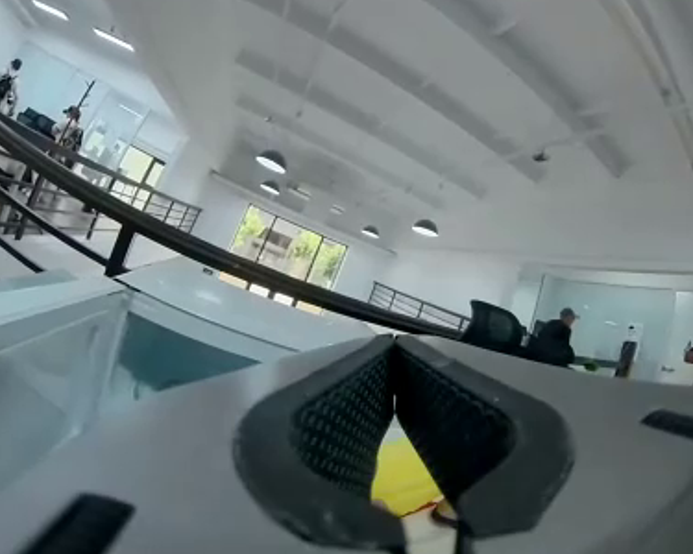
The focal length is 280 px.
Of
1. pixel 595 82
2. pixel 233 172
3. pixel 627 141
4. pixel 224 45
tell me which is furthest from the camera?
pixel 233 172

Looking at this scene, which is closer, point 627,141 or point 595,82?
point 595,82

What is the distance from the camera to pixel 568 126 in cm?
222.2

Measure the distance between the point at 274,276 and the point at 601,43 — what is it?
3.14 meters

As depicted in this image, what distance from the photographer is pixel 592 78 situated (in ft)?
5.36

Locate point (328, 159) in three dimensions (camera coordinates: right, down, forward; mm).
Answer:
(-488, -2677, 6101)

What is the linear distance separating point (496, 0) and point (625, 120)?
2.07m

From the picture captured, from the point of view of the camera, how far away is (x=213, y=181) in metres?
6.16

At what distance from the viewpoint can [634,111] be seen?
165.4 cm

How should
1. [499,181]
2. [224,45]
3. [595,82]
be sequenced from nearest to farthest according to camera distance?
[595,82] < [224,45] < [499,181]

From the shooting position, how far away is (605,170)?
271.5cm

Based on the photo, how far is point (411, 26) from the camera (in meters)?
2.13

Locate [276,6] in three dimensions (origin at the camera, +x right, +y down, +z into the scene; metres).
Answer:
(-1.030, -3.192, 2.412)

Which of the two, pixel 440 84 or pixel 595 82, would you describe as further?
pixel 440 84

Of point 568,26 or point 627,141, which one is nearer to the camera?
point 568,26

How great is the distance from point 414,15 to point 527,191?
146.13 inches

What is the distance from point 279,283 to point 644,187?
4442 millimetres

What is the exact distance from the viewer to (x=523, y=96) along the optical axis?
7.719 feet

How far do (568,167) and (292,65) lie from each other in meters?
4.53

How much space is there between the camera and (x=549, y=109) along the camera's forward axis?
219.9 centimetres

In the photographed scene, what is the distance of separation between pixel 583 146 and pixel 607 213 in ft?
3.61

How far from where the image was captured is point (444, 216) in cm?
642.1

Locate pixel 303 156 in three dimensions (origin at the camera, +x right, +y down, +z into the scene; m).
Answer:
(-1.086, -2.830, 6.269)
